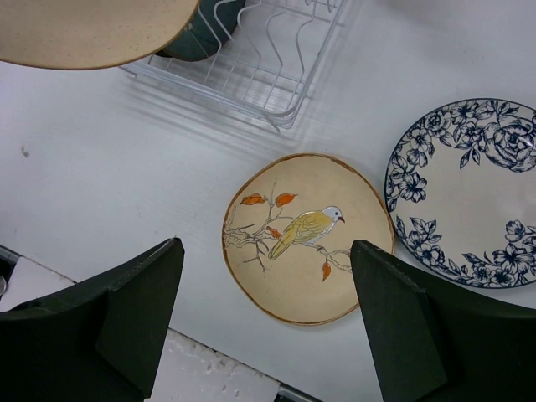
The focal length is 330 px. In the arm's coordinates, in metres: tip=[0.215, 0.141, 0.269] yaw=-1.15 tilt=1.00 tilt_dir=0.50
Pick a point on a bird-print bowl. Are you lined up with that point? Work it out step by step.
Bird-print bowl: at (295, 219)
Spot straight below the gripper: (296, 245)
Error right in the image ≈ -0.001 m
Error up in the image ≈ 0.031 m
Image right, in the arm's axes = (cos(yaw), sin(yaw)) = (cos(-1.15), sin(-1.15)) = (0.408, -0.913)
Image up, in the arm's axes = (-sin(yaw), cos(yaw)) = (0.913, 0.408)
Move = error right × image right + error up × image up = -0.001 × (0.408, -0.913) + 0.031 × (0.913, 0.408) = (0.028, 0.014) m
Goal = tip + move = (0.215, 0.141) + (0.028, 0.014) = (0.243, 0.155) m
Distance to move = √(0.028² + 0.014²) = 0.031 m
Lined up (within 0.02 m)? 0.031 ≥ 0.02, so no
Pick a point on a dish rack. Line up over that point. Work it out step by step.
Dish rack: at (260, 74)
Spot straight below the gripper: (296, 245)
Error right in the image ≈ -0.045 m
Error up in the image ≈ 0.229 m
Image right, in the arm's axes = (cos(yaw), sin(yaw)) = (cos(-1.15), sin(-1.15)) = (0.408, -0.913)
Image up, in the arm's axes = (-sin(yaw), cos(yaw)) = (0.913, 0.408)
Move = error right × image right + error up × image up = -0.045 × (0.408, -0.913) + 0.229 × (0.913, 0.408) = (0.191, 0.135) m
Goal = tip + move = (0.215, 0.141) + (0.191, 0.135) = (0.406, 0.276) m
Distance to move = √(0.191² + 0.135²) = 0.234 m
Lined up already (within 0.02 m)? 0.234 ≥ 0.02, so no
